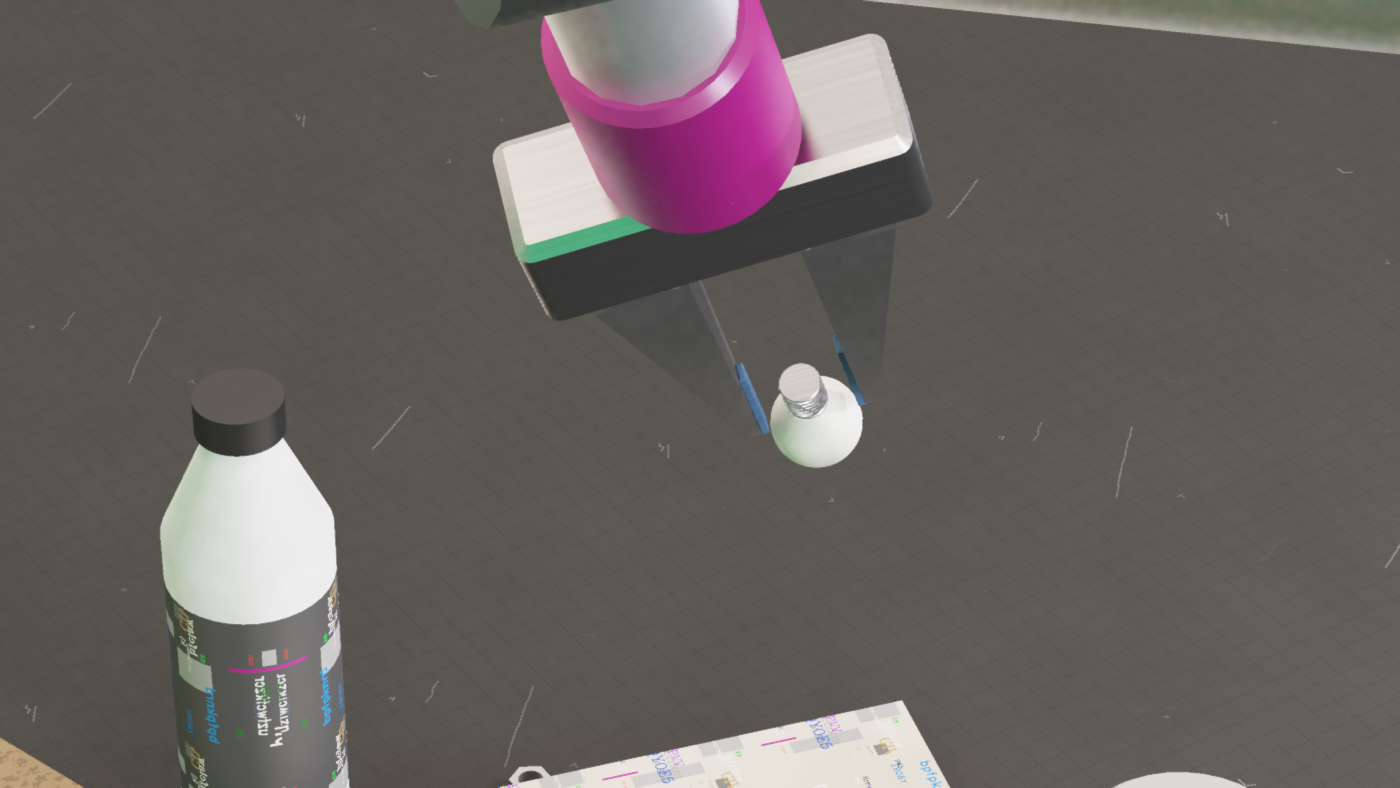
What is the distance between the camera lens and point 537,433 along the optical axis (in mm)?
1907

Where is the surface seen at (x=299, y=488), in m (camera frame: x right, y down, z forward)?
(-0.130, 0.031, 1.647)

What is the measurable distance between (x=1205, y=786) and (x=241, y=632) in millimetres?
318

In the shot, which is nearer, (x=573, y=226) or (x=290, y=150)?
(x=573, y=226)

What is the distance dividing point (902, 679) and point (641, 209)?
0.599m

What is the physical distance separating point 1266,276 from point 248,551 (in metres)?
0.514

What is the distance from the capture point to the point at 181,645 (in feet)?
5.484

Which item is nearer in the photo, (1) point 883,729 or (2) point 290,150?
(1) point 883,729

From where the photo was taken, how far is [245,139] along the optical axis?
6.771 ft

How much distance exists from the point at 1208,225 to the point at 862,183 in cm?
79.3

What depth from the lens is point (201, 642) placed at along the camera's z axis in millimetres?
1662

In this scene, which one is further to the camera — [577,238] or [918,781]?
[918,781]

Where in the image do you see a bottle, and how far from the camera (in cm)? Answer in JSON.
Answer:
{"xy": [252, 601], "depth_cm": 164.7}

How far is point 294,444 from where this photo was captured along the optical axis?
6.240ft

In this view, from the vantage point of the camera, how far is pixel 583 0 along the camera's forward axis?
3.643 ft

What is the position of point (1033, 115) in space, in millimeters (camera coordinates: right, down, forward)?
(136, -114, 2077)

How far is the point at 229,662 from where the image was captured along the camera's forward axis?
5.455ft

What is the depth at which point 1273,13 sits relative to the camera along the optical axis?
3.021ft
